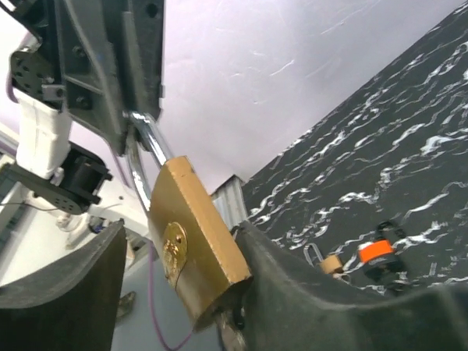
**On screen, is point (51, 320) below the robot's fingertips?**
Yes.

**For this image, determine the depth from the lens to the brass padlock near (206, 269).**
Approx. 11.6 centimeters.

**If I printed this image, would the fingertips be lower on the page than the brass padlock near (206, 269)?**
No.

